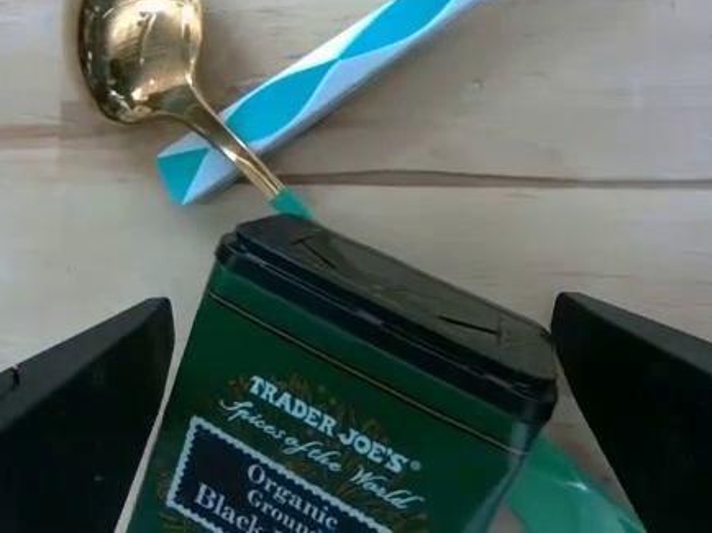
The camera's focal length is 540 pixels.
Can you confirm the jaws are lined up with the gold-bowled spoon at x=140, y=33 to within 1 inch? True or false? false
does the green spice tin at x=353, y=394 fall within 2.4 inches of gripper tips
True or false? true
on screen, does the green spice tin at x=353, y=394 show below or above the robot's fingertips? below
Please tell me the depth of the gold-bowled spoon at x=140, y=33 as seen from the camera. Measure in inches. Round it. 5 inches
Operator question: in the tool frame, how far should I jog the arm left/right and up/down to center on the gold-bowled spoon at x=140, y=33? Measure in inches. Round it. left: 2 inches; up: 2 inches
